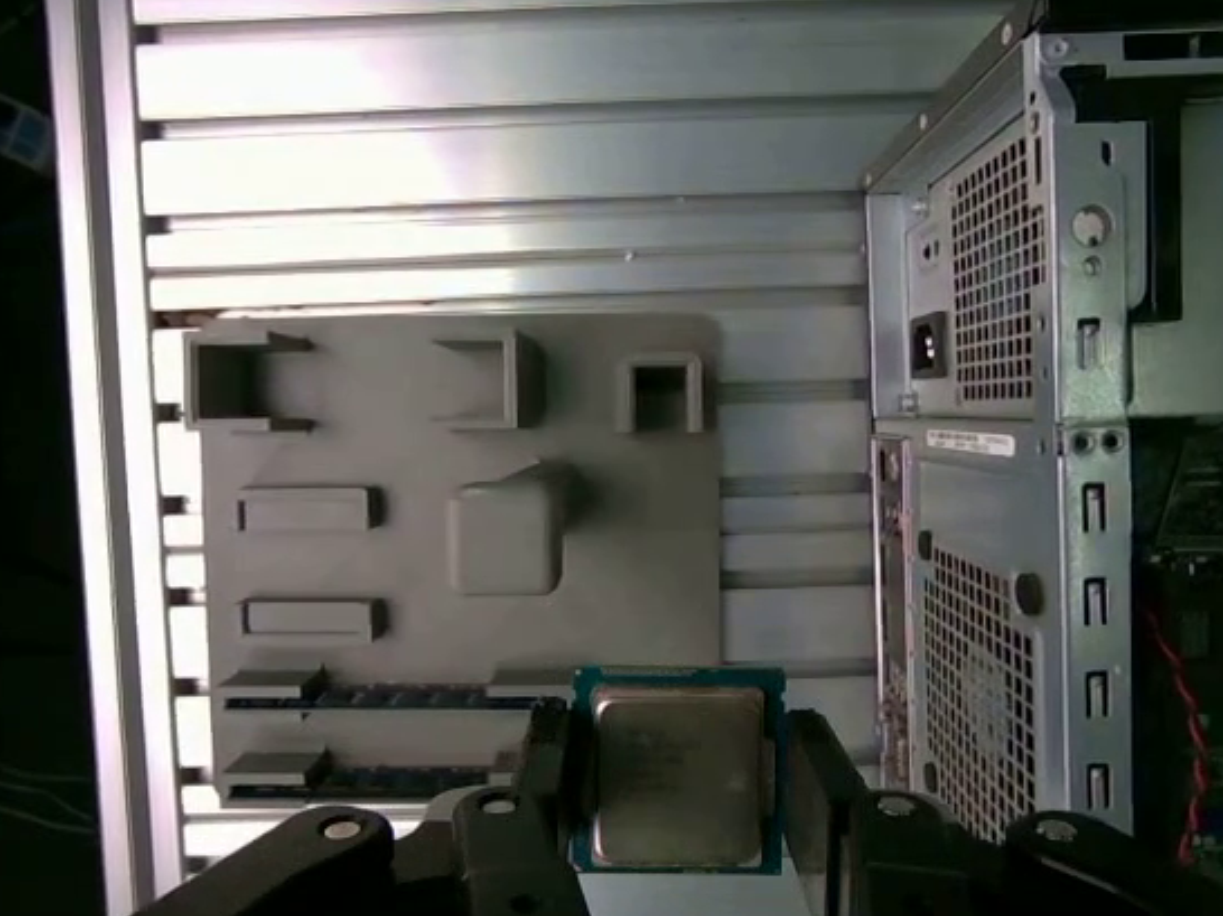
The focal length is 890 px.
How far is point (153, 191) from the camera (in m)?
0.37
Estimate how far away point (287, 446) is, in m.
0.37
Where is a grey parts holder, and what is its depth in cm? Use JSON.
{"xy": [460, 525], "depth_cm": 23.3}
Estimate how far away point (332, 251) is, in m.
0.37
